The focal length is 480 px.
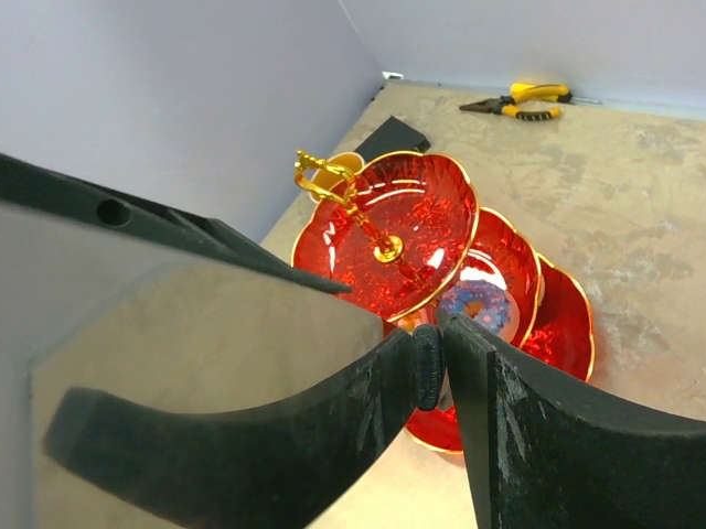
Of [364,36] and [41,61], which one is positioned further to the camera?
[364,36]

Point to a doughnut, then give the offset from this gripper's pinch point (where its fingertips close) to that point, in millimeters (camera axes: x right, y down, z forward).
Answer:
(480, 303), offset (110, 15, 253)

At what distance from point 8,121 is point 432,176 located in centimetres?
56.7

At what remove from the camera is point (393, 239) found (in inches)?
14.65

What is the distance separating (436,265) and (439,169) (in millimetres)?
78

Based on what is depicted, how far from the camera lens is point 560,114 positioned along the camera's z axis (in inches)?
25.68

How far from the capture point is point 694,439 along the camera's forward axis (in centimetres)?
4.4

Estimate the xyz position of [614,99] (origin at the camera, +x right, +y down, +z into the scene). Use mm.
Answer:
(342, -216, 629)

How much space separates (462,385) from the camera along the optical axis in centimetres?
12.7

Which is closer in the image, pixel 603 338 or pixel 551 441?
pixel 551 441

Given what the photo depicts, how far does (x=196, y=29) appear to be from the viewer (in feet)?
2.35

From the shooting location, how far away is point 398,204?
0.39 metres

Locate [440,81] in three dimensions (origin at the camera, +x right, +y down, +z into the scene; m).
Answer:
(0.156, -0.327, 0.859)

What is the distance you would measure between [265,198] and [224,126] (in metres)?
0.15

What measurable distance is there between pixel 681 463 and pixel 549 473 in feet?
0.10

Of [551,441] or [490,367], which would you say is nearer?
[551,441]

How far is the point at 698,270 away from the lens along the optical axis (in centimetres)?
46.2

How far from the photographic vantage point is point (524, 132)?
670 mm
